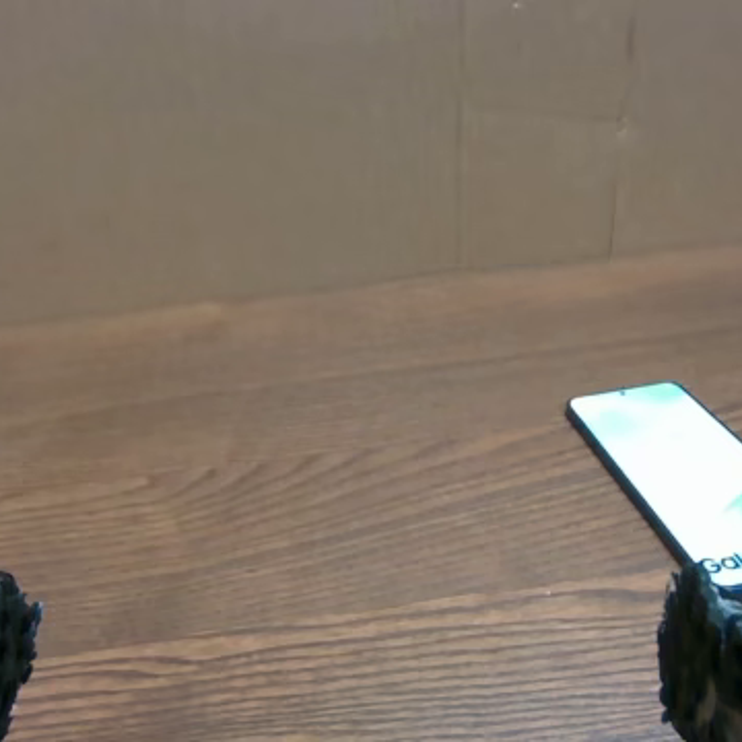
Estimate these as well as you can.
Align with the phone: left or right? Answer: right
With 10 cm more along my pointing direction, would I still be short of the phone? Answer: yes
